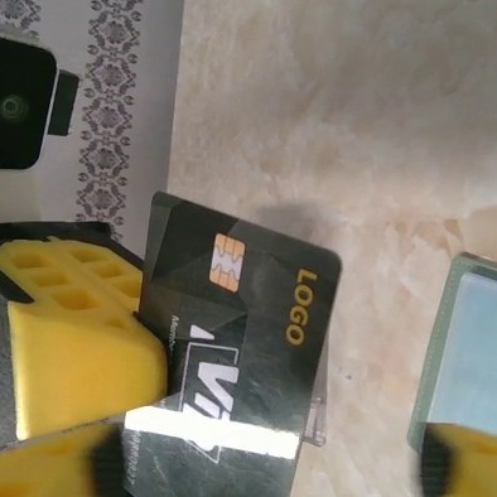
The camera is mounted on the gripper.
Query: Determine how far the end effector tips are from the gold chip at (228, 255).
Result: Around 41 mm.
